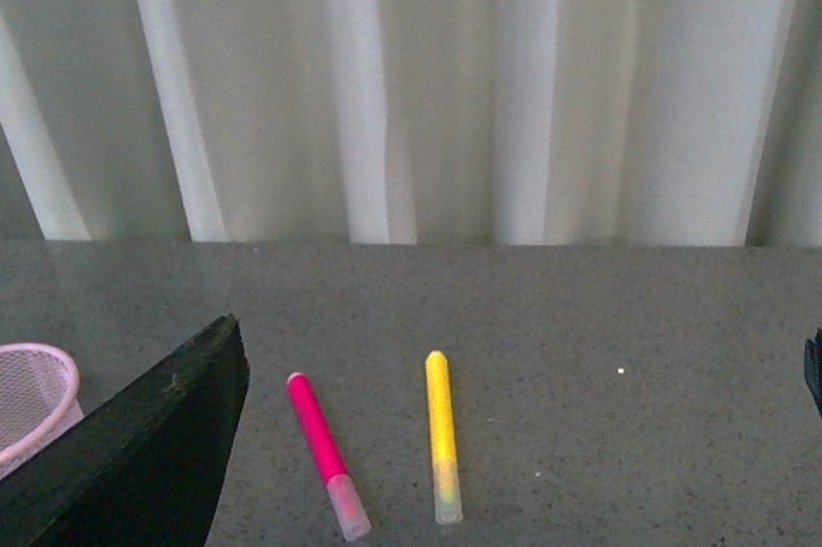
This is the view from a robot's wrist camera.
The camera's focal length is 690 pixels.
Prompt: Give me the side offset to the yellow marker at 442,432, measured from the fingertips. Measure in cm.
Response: Left: 2 centimeters

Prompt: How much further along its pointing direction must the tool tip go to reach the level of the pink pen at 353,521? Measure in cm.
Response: 16 centimeters

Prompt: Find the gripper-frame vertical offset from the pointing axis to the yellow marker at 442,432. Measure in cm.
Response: Down: 28 centimeters

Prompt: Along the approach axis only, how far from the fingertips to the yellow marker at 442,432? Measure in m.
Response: 0.22 meters

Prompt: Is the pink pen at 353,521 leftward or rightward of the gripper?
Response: Left

